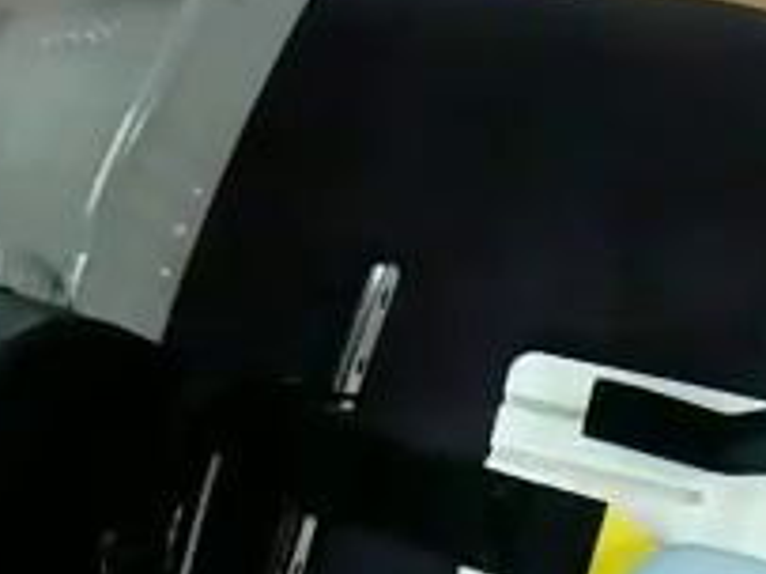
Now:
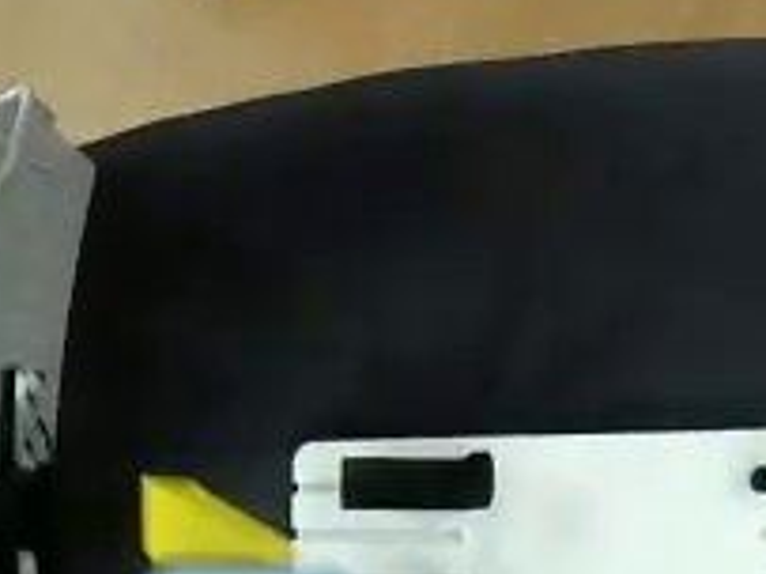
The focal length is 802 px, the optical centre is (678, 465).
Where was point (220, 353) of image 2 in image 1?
[435, 226]
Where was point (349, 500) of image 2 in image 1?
[590, 428]
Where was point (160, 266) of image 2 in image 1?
[374, 114]
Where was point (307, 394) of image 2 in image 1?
[530, 302]
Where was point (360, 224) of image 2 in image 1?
[638, 136]
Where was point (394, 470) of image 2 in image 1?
[655, 407]
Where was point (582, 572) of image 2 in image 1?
out of view
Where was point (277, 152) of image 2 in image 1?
[547, 35]
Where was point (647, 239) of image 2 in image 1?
out of view
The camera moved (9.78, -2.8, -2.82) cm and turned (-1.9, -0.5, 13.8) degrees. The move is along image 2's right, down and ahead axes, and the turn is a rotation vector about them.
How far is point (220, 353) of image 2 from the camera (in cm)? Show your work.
Same point in image 1: (435, 226)
Lens distortion: too large to triangulate
Depth by eye ≈ 33.0 cm
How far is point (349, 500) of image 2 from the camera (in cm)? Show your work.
Same point in image 1: (590, 428)
Lens distortion: too large to triangulate
Depth by eye ≈ 29.0 cm
